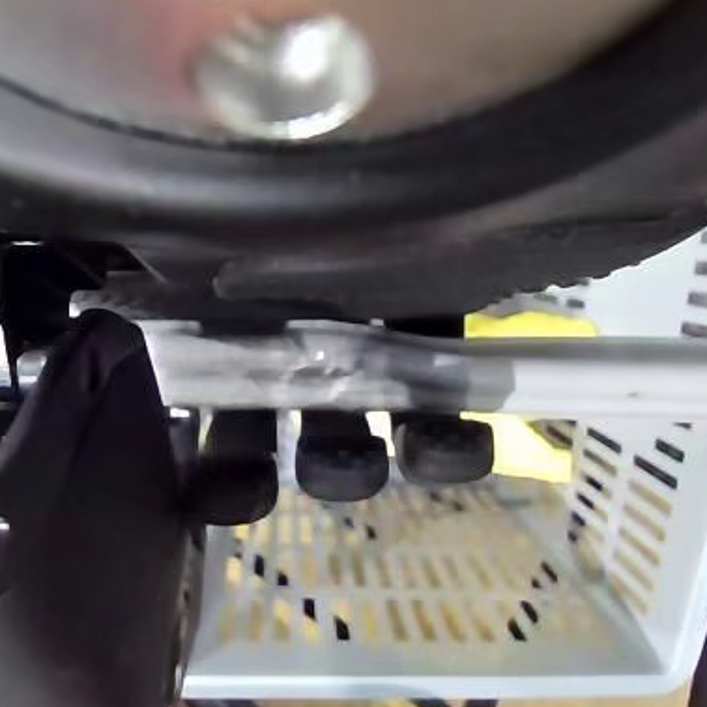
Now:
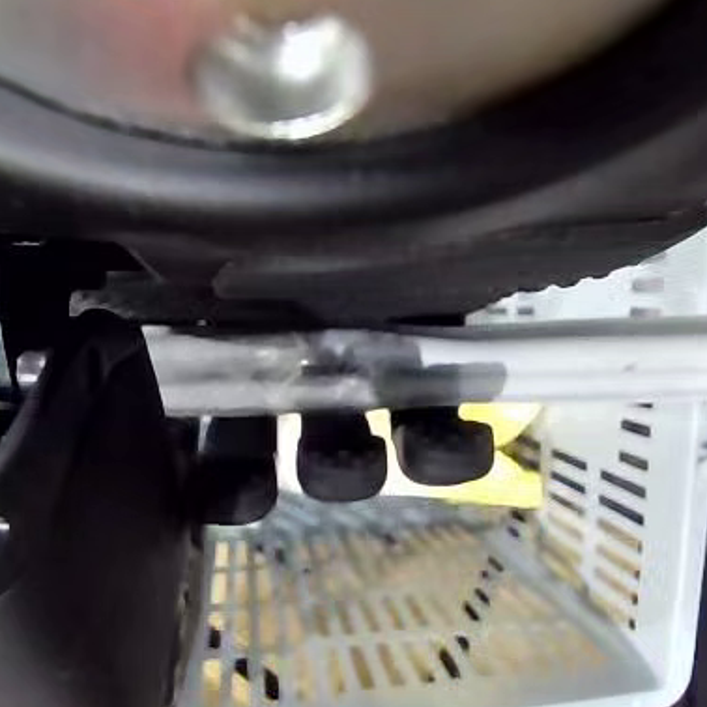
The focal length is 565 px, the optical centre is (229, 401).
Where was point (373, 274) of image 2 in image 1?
on the gripper
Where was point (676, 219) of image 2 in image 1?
on the gripper
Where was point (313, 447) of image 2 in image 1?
on the gripper
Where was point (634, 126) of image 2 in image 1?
on the gripper
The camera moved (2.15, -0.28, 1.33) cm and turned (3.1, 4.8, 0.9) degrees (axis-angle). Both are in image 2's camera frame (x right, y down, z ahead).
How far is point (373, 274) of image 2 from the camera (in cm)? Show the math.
Match in image 1: it moves with the camera, so can't triangulate
Depth by eye ≈ 6.2 cm
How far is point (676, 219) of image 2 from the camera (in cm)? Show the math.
Match in image 1: it moves with the camera, so can't triangulate
Depth by eye ≈ 5.6 cm
